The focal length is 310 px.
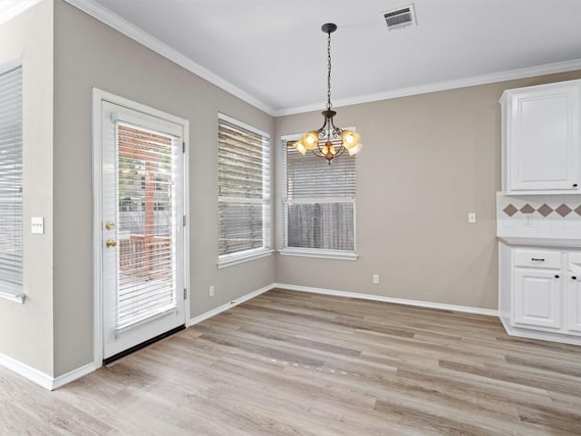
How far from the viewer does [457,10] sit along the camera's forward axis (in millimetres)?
2498

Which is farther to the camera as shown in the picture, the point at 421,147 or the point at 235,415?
the point at 421,147

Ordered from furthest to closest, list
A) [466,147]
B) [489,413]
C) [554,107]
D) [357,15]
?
[466,147]
[554,107]
[357,15]
[489,413]

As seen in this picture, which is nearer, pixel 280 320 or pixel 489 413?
pixel 489 413

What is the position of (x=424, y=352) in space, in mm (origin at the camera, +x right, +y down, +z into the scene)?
(1205, 1212, 2786)

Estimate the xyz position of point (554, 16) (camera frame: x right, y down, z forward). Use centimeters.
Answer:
(221, -168, 256)

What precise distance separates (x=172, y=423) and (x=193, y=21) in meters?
3.03

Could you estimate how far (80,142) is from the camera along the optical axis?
94.9 inches

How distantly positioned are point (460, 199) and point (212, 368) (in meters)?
3.37

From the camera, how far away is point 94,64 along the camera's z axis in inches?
98.5

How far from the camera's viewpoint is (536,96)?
10.4 ft

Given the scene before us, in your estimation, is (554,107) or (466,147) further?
(466,147)

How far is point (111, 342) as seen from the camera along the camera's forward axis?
8.66 ft

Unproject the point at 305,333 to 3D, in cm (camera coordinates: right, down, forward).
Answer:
(16, 121, 327)

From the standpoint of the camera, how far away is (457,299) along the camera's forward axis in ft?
12.7

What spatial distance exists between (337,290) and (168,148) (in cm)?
299

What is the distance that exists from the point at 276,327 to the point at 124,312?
4.95 feet

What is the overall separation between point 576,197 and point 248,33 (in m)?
3.80

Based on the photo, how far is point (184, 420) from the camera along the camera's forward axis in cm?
196

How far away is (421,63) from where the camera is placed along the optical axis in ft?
11.1

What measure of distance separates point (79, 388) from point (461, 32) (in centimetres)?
424

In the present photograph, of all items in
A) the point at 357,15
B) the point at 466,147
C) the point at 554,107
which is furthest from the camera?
the point at 466,147

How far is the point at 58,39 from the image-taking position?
7.46 ft
